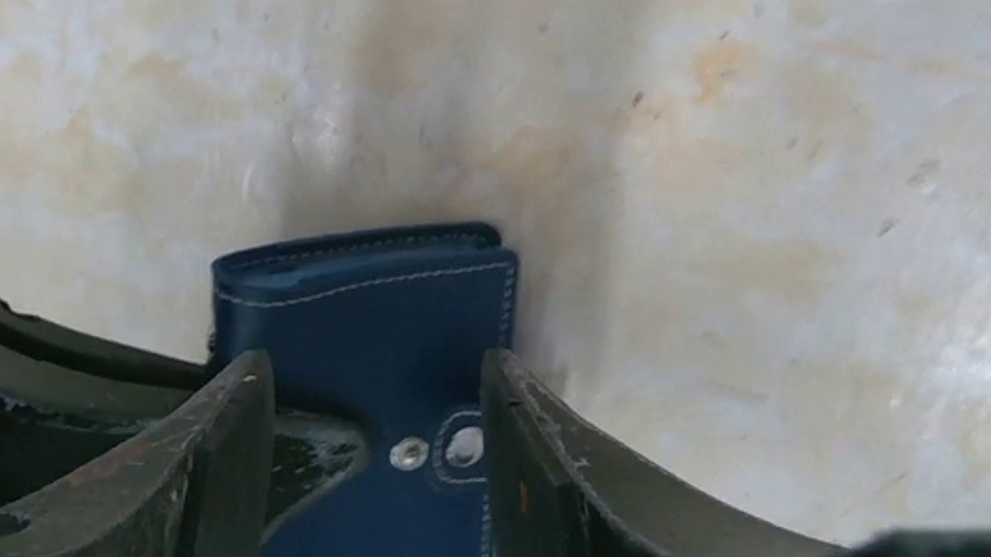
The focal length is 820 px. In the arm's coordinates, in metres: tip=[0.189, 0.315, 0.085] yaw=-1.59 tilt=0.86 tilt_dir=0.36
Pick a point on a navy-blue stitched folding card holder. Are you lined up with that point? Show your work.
Navy-blue stitched folding card holder: pixel (372, 308)
Spot straight below the gripper: (456, 326)
Offset right in the image: about -0.014 m
Offset up in the image: about 0.006 m
Image right, in the arm's axes = (cos(yaw), sin(yaw)) = (cos(-1.59), sin(-1.59)) = (-0.019, -1.000)
Image up, in the arm's axes = (-sin(yaw), cos(yaw)) = (1.000, -0.019)
Move = offset right * image right + offset up * image up = -0.014 * (-0.019, -1.000) + 0.006 * (1.000, -0.019) = (0.006, 0.014) m
Target = tip + move = (0.189, 0.315) + (0.006, 0.014) = (0.195, 0.329) m
Length of the move = sqrt(0.006^2 + 0.014^2) = 0.015 m
Lined up (within 0.02 m)? 0.015 < 0.02, so yes
